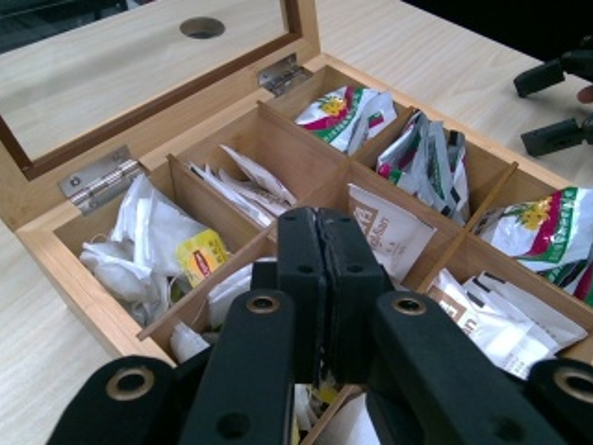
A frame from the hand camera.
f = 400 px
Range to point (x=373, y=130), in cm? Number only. 26.2
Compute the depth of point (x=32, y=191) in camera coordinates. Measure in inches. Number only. 7.0
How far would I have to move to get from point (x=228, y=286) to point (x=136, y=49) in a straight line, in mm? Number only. 135
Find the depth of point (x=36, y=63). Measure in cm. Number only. 17.0
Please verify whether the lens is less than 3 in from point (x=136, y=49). Nope
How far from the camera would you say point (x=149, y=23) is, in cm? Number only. 21.2
